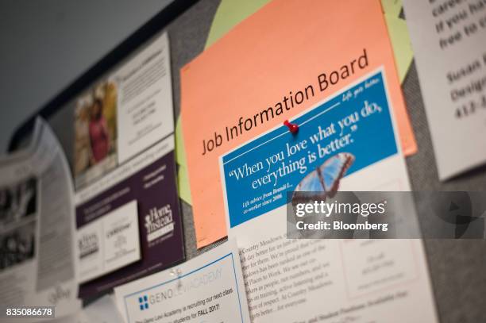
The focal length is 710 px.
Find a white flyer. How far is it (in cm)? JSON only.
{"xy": [109, 242], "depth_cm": 87.4}
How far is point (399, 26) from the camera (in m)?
0.663
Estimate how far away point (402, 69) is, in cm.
65.4
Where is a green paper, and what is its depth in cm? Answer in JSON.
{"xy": [182, 165], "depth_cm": 81.2}
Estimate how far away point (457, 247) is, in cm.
60.5
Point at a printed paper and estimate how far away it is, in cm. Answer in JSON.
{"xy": [128, 171], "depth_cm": 88.6}
